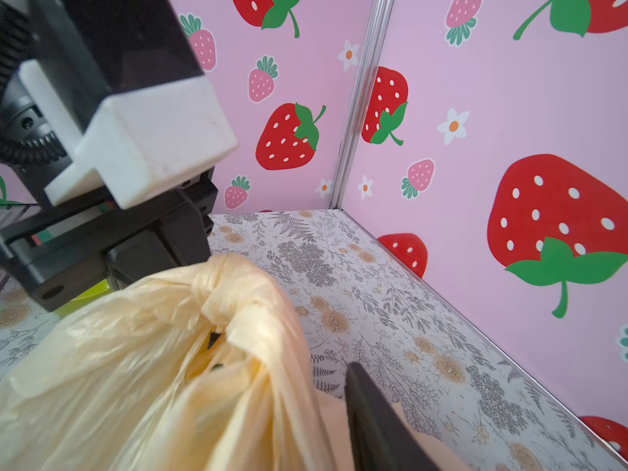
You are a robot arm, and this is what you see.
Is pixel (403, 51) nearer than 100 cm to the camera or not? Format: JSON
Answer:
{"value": true}
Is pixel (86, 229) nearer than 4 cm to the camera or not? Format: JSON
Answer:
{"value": false}
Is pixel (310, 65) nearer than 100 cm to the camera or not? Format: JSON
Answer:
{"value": true}
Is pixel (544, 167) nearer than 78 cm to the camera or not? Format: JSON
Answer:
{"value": true}
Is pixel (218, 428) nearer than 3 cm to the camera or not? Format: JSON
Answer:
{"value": false}
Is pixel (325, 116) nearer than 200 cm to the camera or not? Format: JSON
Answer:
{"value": true}
